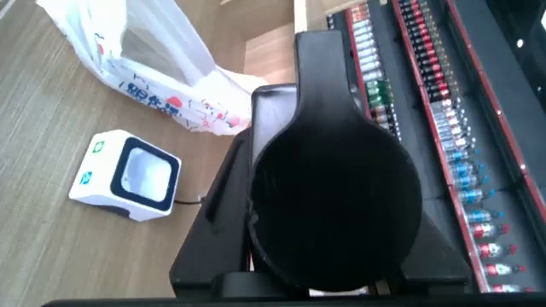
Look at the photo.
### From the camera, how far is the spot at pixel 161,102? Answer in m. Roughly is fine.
0.45

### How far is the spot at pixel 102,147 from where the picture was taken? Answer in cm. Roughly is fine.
36

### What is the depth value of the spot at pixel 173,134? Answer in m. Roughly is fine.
0.54

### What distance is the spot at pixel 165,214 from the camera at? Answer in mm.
401

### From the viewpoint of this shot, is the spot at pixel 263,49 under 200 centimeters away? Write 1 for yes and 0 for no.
1

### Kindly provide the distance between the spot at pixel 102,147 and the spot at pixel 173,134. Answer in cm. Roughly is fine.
18

